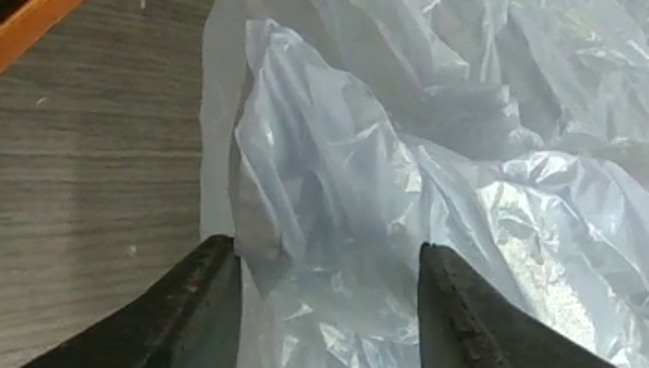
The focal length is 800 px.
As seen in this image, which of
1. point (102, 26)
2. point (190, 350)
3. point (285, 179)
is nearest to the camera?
point (190, 350)

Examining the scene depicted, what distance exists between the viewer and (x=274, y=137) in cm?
15.0

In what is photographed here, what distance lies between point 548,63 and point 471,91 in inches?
1.27

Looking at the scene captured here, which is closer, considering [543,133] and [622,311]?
[622,311]

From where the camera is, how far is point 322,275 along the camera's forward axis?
15.3 centimetres

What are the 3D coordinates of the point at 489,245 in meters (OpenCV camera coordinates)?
(0.033, 0.012, 0.158)

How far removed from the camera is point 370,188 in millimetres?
151

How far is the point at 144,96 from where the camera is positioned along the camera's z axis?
0.229m

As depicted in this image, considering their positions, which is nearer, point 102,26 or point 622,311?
point 622,311

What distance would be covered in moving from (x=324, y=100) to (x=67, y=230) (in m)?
0.096

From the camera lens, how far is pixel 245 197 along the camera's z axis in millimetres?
150

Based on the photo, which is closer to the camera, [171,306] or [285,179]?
[171,306]

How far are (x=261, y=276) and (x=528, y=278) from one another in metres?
0.054

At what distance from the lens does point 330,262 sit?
0.152 meters

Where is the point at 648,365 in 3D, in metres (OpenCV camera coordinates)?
(0.071, 0.040, 0.173)

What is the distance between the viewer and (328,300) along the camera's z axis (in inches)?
6.11

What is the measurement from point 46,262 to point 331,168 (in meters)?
0.097

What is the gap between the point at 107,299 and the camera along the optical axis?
0.751 feet

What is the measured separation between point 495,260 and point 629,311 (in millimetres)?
38

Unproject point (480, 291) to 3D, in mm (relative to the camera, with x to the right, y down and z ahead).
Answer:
(23, 15, 115)

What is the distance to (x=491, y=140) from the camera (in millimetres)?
180

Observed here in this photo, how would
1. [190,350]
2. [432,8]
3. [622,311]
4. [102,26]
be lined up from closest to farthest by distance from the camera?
[190,350] → [622,311] → [432,8] → [102,26]

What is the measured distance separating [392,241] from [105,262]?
0.107m
